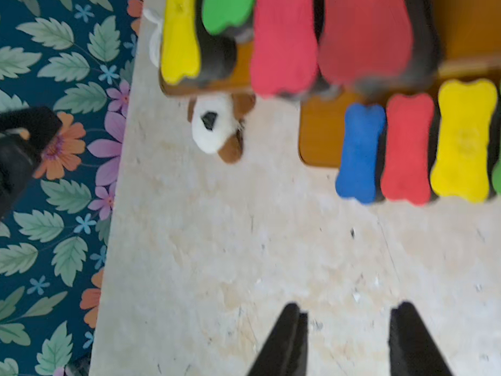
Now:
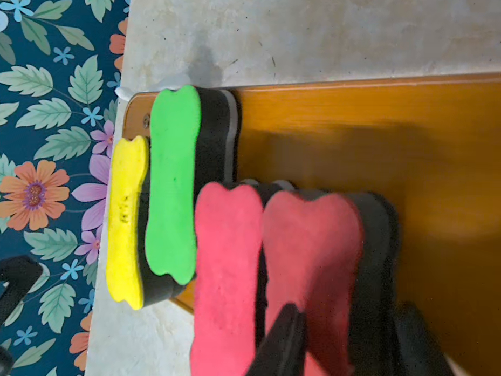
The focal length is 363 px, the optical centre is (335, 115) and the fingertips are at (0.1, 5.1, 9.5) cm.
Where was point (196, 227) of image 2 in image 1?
out of view
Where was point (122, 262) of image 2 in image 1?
[179, 43]
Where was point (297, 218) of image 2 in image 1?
out of view
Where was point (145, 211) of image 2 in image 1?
out of view
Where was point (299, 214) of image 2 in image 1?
out of view
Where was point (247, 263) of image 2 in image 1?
out of view
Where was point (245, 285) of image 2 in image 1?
out of view
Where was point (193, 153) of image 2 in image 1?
out of view
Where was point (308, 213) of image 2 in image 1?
out of view
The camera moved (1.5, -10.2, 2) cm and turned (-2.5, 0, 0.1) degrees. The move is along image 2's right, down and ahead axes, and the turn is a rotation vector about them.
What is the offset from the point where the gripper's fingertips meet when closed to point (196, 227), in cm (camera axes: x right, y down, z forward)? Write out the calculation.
In image 1: out of view, so can't triangulate
Depth: about 13.3 cm
Right of the camera: about -5.1 cm
Down from the camera: about 3.8 cm
From the fingertips = (right, down, depth) - fingertips = (-5.1, 3.8, 13.3) - (0.1, 5.1, 9.5) = (-5.2, -1.3, 3.8) cm
Is that point where the fingertips would close? no
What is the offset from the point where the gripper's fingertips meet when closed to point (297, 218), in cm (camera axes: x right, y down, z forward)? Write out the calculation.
In image 1: out of view, so can't triangulate
Depth: about 10.1 cm
Right of the camera: about -1.1 cm
Down from the camera: about 2.7 cm
From the fingertips = (right, down, depth) - fingertips = (-1.1, 2.7, 10.1) - (0.1, 5.1, 9.5) = (-1.2, -2.4, 0.6) cm
Is that point where the fingertips would close? no
